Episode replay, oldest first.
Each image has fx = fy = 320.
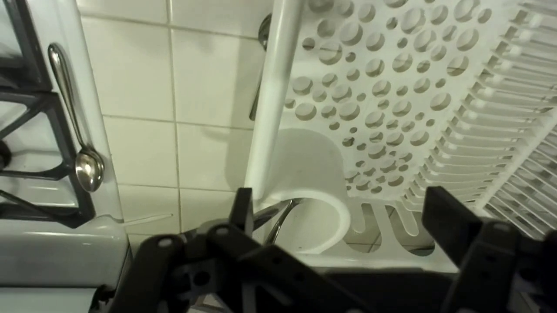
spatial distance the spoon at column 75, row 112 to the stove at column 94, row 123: 0.9 inches
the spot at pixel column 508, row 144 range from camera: 16.5 inches
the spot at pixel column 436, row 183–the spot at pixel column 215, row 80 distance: 12.8 inches
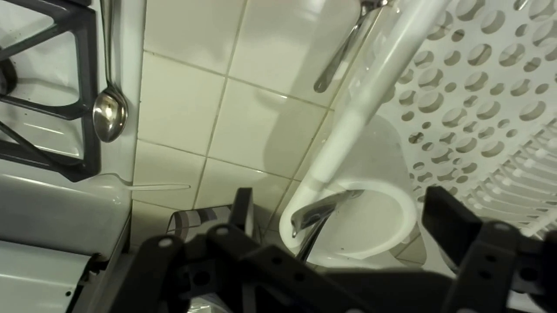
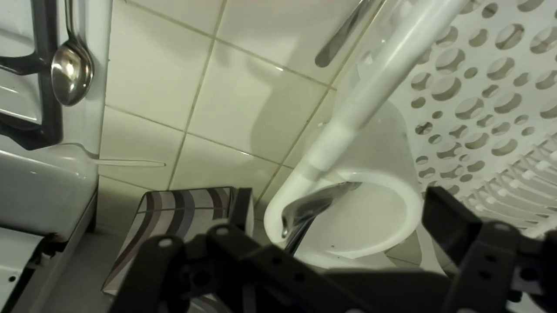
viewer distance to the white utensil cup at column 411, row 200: 9.6 inches
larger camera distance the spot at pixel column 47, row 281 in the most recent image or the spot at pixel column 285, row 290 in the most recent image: the spot at pixel column 47, row 281 in the most recent image
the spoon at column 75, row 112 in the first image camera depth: 14.5 inches
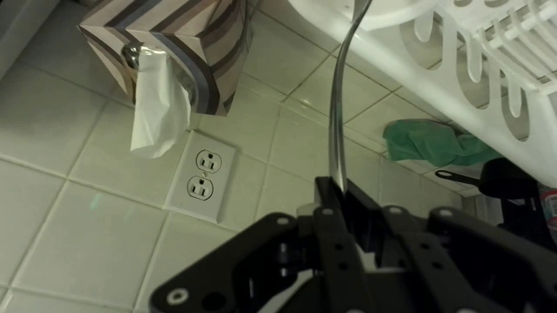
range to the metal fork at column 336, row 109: 6.4 inches
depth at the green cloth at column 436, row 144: 20.4 inches
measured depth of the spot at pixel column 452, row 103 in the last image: 11.6 inches
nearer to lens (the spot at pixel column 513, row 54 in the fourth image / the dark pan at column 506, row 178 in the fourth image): the spot at pixel column 513, row 54 in the fourth image
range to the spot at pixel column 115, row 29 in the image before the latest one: 10.5 inches
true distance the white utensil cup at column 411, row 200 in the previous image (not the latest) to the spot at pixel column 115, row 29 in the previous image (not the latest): 10.9 inches
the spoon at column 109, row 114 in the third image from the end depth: 13.4 inches
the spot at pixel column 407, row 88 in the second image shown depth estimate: 12.3 inches
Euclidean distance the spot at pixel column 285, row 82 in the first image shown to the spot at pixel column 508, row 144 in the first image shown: 13.7 inches
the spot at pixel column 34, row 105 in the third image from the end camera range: 12.9 inches
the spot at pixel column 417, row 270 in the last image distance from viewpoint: 3.4 inches
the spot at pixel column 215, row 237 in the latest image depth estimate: 16.0 inches
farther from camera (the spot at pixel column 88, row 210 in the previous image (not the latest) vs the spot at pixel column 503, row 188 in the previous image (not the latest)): the spot at pixel column 88, row 210 in the previous image (not the latest)
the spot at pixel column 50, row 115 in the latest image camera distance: 14.2 inches
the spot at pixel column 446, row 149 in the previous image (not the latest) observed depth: 13.3 inches
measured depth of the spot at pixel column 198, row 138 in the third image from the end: 14.6 inches
